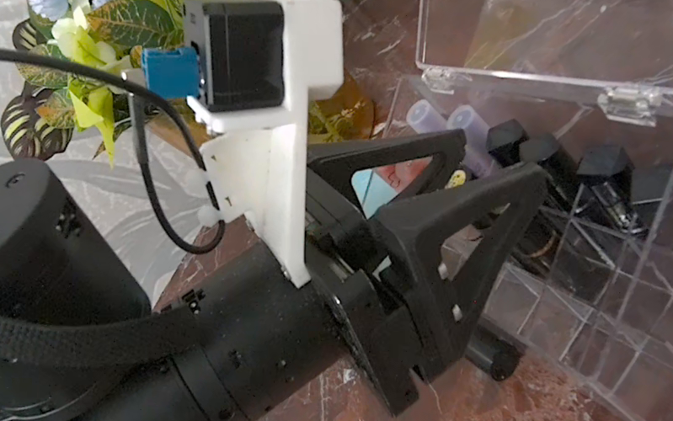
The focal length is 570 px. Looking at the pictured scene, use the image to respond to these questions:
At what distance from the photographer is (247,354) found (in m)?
0.200

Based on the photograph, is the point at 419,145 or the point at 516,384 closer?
the point at 419,145

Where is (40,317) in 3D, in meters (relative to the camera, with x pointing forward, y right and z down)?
(0.161, -0.086, 0.029)

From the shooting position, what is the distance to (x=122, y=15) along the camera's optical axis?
0.454 m

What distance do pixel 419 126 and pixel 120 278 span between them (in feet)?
0.679

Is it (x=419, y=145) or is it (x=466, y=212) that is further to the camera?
(x=419, y=145)

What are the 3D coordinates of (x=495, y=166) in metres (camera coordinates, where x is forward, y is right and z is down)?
(0.305, 0.083, -0.022)

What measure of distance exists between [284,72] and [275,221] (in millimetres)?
49

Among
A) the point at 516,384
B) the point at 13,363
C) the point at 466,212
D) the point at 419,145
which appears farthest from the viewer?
the point at 516,384

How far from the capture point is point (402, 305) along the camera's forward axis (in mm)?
203

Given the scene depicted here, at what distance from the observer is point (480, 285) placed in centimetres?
22.6

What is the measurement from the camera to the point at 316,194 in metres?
0.229

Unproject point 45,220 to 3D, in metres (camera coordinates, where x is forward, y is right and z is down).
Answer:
(0.161, -0.084, 0.003)

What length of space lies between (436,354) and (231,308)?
0.078 metres

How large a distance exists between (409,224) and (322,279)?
0.115ft

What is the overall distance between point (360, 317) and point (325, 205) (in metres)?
0.050

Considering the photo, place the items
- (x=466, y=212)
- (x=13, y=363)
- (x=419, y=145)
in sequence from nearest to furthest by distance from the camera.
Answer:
(x=13, y=363) < (x=466, y=212) < (x=419, y=145)

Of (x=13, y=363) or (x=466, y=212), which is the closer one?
(x=13, y=363)

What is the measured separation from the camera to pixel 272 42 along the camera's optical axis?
0.170 metres

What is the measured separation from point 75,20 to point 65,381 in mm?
373

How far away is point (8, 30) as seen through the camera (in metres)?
0.632

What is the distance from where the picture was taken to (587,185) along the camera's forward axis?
0.246 m

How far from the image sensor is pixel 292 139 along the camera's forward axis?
180mm
